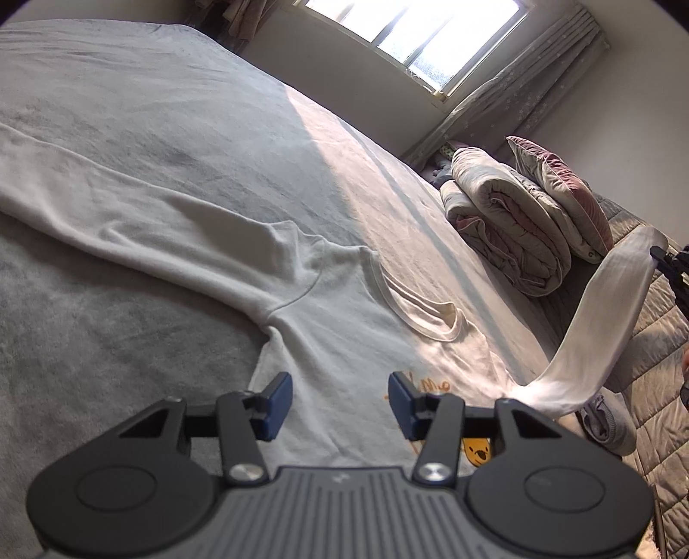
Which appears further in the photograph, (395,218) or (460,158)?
(460,158)

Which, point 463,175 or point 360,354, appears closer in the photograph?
point 360,354

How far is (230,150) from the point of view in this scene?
1.189ft

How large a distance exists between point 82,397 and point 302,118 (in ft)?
2.82

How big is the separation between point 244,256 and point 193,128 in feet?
0.81

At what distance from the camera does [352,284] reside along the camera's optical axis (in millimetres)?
313

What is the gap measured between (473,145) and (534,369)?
203.0 centimetres

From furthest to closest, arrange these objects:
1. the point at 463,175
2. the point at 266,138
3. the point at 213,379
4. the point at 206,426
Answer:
the point at 463,175, the point at 266,138, the point at 213,379, the point at 206,426

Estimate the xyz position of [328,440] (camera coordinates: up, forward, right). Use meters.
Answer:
(-0.080, 0.176, -0.007)

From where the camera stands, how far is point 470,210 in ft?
3.11

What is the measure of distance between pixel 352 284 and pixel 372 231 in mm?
179

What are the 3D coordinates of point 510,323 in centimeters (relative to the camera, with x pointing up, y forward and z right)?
(-4.5, 64.0, 37.8)

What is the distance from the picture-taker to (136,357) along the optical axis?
5.44 inches

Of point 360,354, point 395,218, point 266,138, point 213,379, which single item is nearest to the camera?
point 213,379

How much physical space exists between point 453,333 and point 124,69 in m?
0.68

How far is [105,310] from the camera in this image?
14.0 cm

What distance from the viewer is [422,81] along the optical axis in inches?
75.94

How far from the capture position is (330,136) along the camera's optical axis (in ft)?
2.62

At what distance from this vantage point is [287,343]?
0.678 ft

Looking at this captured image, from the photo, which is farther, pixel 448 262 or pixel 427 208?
pixel 427 208

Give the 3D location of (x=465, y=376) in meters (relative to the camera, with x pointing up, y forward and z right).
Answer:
(-0.083, 0.337, 0.141)

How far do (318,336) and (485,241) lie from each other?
2.921ft

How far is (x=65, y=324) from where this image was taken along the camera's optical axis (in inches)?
4.62
